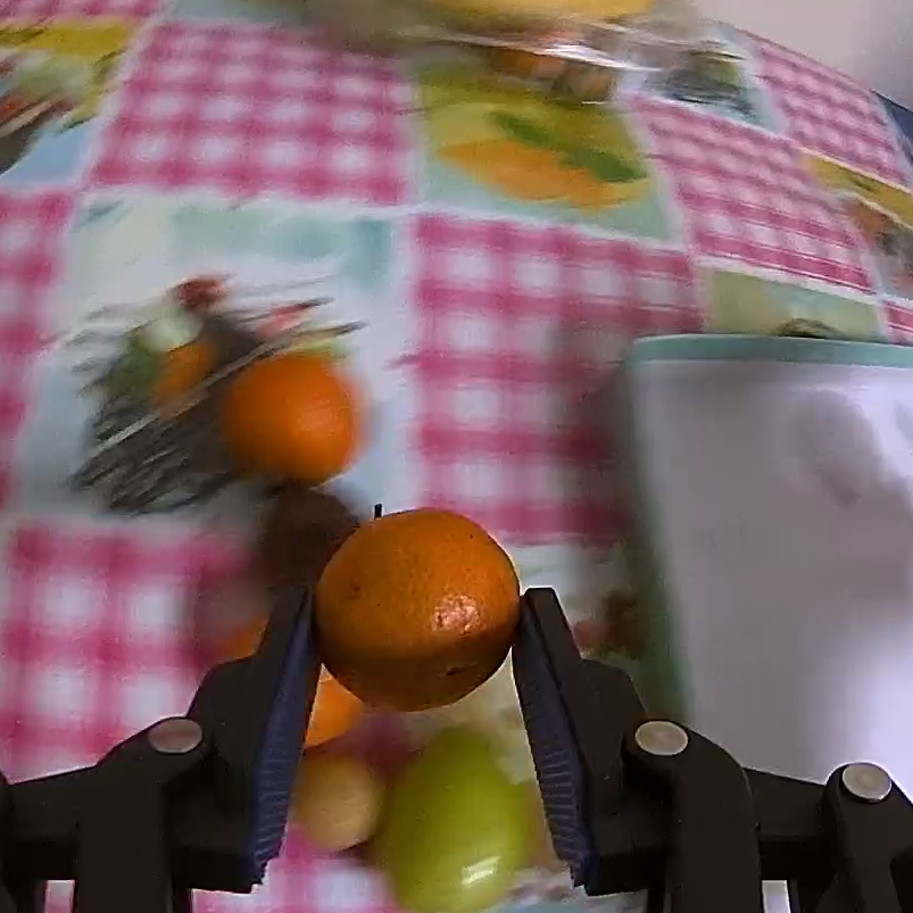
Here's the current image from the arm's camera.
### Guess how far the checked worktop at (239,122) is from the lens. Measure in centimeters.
26.2 centimeters

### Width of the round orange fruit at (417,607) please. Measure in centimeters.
3.3 centimeters

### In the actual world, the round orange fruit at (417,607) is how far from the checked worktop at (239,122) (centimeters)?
23.2 centimeters

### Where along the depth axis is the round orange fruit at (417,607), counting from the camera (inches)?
3.9 inches

